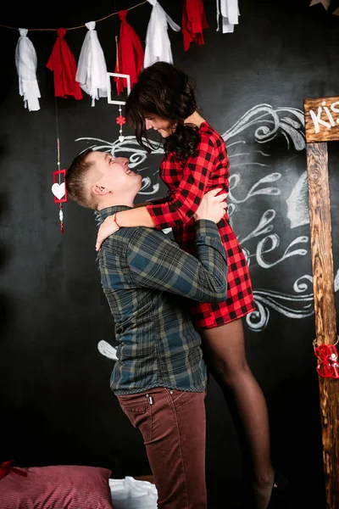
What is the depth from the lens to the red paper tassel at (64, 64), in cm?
293.6
